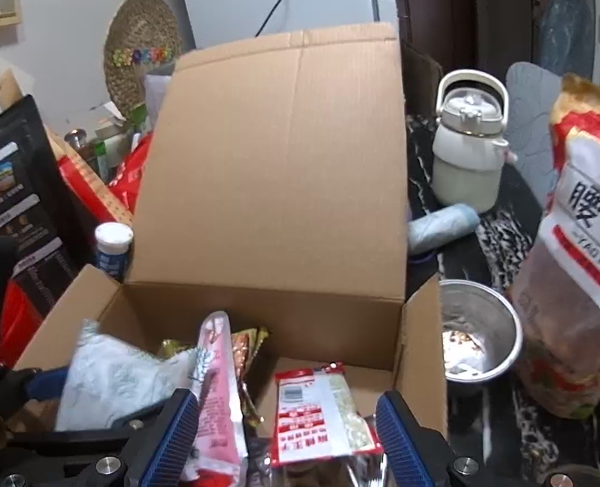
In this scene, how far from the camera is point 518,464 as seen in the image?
18.9cm

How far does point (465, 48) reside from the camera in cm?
289.0

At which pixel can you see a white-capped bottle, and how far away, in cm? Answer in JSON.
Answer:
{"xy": [114, 250], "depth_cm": 26.7}

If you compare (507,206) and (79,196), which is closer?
(79,196)

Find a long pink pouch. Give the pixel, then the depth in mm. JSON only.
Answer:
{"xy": [218, 403], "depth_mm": 207}

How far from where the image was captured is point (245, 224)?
26.3cm

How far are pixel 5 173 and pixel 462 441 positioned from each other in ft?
1.464

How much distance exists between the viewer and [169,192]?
0.944ft

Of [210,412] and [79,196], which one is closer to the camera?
[210,412]

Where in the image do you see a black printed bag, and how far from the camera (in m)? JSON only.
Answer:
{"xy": [0, 188], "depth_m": 0.227}

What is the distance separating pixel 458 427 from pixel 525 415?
65mm

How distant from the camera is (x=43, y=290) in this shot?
27.4cm

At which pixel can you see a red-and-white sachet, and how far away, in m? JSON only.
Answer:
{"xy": [318, 414], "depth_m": 0.195}

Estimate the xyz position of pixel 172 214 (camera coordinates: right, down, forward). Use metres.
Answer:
(-0.107, -0.027, 0.281)

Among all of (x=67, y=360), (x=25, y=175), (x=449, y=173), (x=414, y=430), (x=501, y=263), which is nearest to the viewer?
(x=414, y=430)

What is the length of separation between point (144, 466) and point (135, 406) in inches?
3.97

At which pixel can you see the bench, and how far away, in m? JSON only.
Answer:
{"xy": [510, 239], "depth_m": 0.401}

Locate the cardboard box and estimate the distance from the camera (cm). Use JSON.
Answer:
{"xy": [272, 188], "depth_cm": 26.4}

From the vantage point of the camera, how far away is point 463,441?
216 millimetres

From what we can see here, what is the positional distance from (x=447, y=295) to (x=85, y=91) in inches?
27.52

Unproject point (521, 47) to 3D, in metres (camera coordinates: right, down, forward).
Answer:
(1.809, -1.716, 2.134)

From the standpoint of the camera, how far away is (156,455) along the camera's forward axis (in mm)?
73

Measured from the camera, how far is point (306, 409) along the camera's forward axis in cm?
20.4
